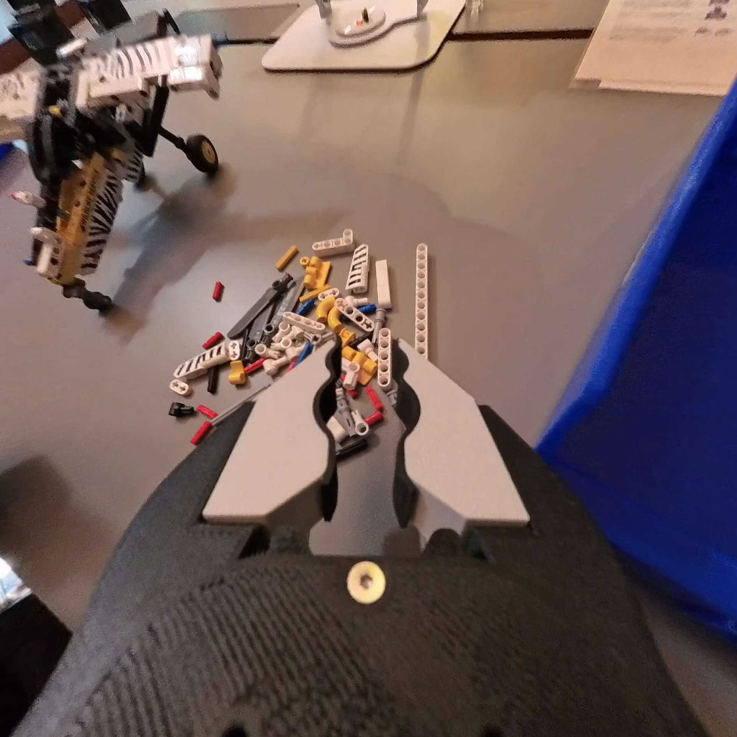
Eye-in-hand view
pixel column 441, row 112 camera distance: 11.3in
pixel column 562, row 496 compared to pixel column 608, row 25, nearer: Pixel column 562, row 496
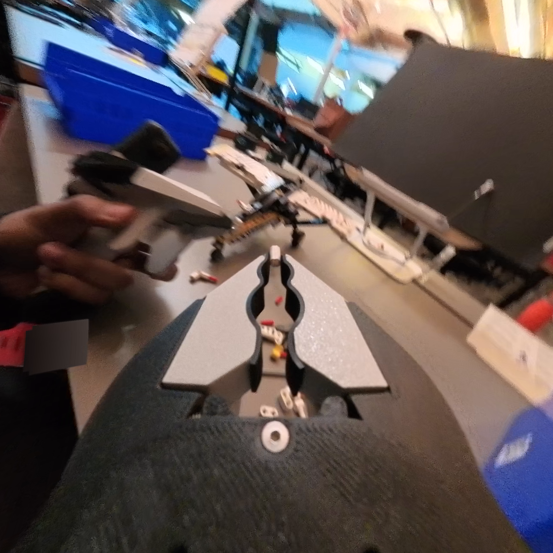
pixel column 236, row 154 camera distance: 15.3in
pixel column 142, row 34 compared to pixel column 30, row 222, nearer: Pixel column 30, row 222
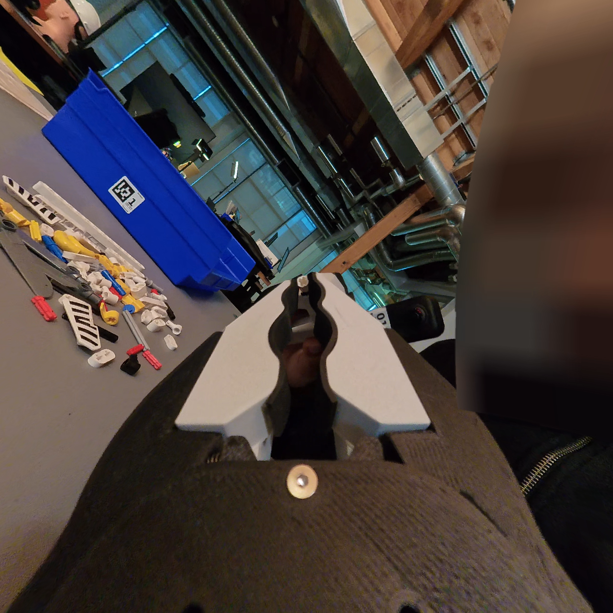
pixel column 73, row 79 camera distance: 64.6in
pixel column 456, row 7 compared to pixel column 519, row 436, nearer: Pixel column 519, row 436
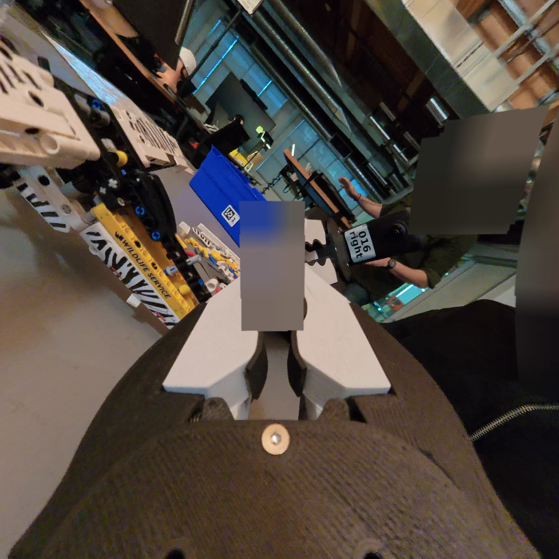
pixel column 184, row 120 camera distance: 82.9in
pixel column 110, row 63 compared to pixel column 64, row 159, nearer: Pixel column 64, row 159
